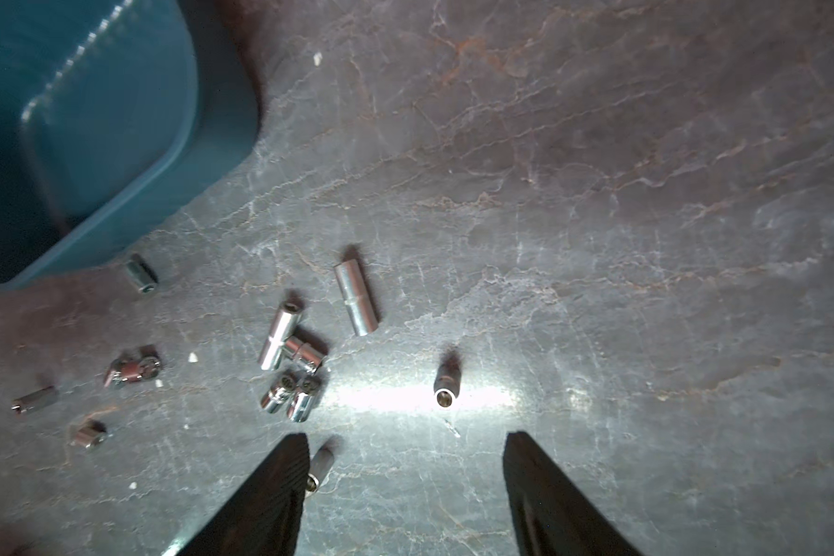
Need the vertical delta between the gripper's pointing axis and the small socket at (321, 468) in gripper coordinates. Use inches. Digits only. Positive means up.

-5.6

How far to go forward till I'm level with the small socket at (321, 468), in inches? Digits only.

3.5

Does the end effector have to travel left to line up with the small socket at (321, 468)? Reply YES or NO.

YES

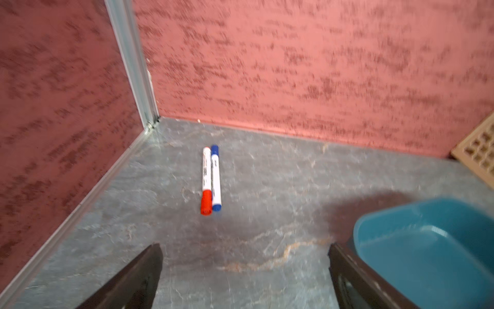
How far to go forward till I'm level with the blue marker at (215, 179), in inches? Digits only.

7.8

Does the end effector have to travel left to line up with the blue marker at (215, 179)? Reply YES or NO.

YES

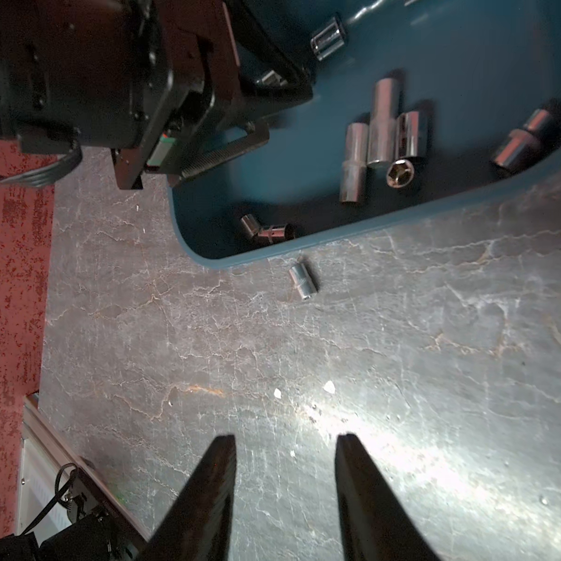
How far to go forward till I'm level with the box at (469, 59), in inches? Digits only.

6.0

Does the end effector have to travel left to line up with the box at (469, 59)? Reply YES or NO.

NO

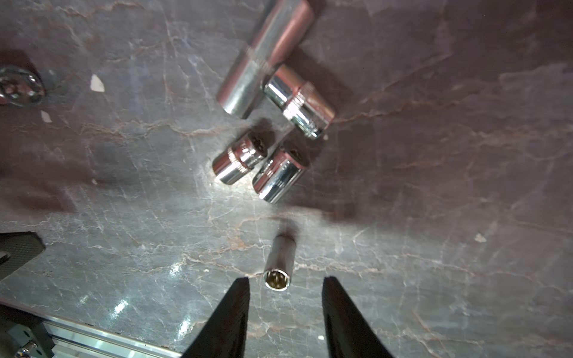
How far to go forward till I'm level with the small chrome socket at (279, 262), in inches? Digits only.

0.7

